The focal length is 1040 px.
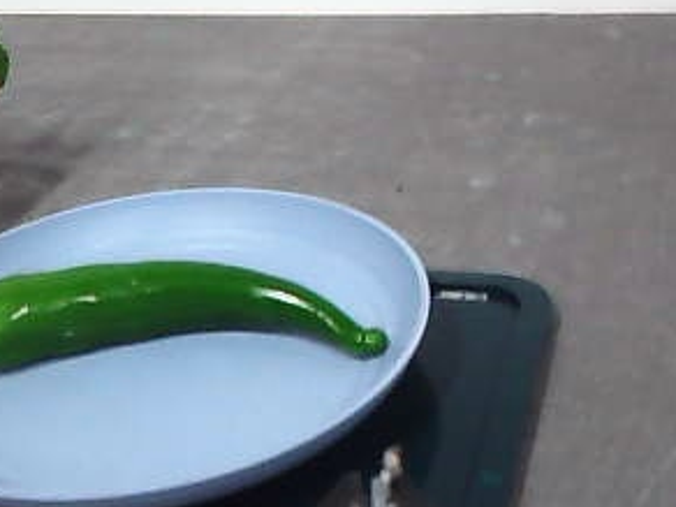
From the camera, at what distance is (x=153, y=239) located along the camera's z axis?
1.472ft

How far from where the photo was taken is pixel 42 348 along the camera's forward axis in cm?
38.5

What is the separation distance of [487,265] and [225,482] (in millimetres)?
183

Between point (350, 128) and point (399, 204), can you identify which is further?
point (350, 128)

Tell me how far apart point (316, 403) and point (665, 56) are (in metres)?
0.387

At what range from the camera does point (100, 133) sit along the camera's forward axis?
0.610 metres

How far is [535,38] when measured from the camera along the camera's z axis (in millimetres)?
689

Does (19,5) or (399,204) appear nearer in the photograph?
(399,204)

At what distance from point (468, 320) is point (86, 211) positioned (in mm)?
169

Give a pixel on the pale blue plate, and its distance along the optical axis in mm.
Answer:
[112,420], 362 mm

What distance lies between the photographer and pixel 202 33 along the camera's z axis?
0.767m

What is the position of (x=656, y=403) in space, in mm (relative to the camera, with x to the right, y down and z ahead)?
(107, 51, 348)

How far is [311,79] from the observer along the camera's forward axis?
2.162 feet

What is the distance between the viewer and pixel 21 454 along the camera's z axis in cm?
34.6

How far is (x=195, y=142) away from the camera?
58.7 centimetres

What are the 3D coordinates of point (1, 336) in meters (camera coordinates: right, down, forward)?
(-0.120, 0.030, 0.377)

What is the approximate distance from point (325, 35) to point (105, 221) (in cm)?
33.2

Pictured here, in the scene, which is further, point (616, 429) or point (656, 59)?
point (656, 59)
